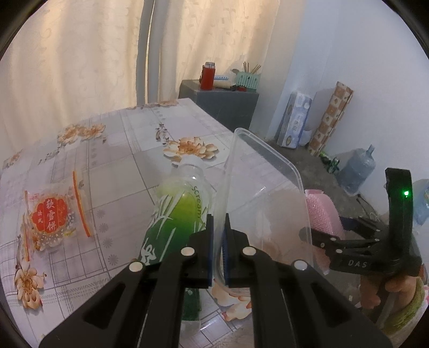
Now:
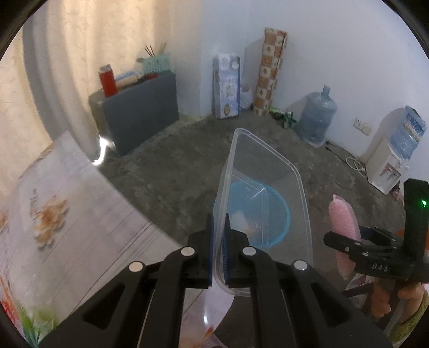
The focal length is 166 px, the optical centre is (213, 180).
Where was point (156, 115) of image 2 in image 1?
[233, 122]
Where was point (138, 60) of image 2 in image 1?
[233, 70]
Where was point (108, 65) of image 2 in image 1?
[213, 64]
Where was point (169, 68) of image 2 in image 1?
[256, 88]
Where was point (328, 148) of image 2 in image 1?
[358, 200]
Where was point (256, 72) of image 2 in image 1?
[320, 117]
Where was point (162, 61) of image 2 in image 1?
[252, 79]
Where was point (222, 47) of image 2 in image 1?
[300, 86]
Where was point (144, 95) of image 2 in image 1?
[231, 102]
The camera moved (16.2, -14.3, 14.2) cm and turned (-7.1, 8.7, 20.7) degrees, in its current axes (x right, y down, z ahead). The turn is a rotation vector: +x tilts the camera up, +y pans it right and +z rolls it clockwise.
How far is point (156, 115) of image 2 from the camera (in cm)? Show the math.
Match in image 1: (233, 122)
Lens distortion: too large to triangulate
Depth by eye ≈ 99.5 cm
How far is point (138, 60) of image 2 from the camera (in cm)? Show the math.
Match in image 1: (233, 70)
Lens distortion: too large to triangulate
Depth by eye ≈ 76.4 cm
